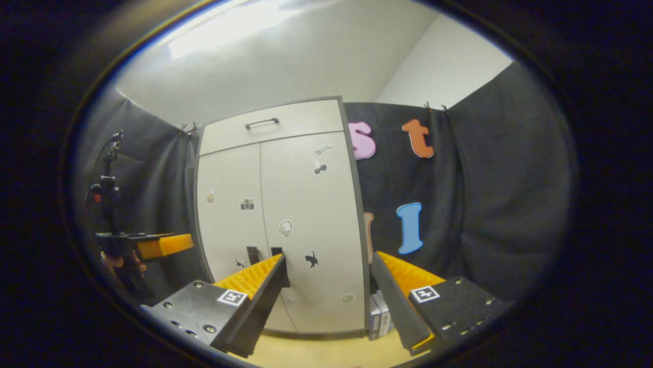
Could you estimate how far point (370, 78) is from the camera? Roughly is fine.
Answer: roughly 200 centimeters
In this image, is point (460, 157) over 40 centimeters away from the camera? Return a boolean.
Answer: true
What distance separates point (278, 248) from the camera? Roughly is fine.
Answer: roughly 38 centimeters
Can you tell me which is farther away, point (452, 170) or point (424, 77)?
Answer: point (424, 77)
